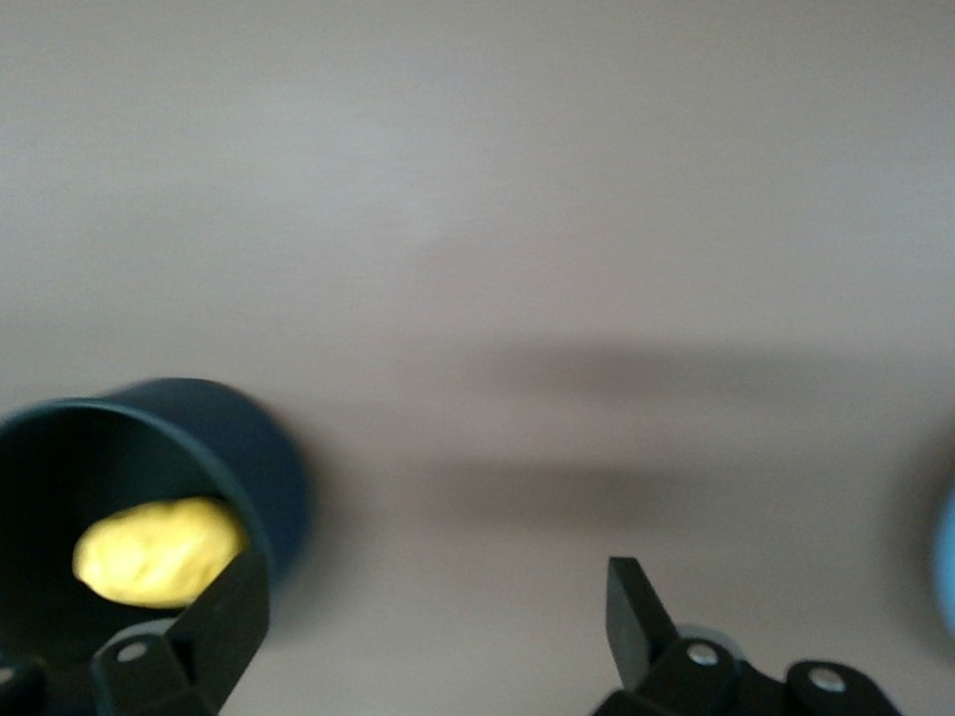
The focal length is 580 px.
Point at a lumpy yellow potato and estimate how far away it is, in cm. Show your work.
Pixel: (154, 555)
Edge pixels: (154, 503), (166, 607)
Apparent span = sqrt((166 - 154)^2 + (607 - 503)^2) = 105 px
Physical span ≈ 5.8 cm
Distance = focal length * physical span / apparent span = 580 * 5.8 / 105 = 32.0 cm
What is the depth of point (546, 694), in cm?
37.7
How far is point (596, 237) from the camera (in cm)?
33.1
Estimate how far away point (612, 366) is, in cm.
34.2
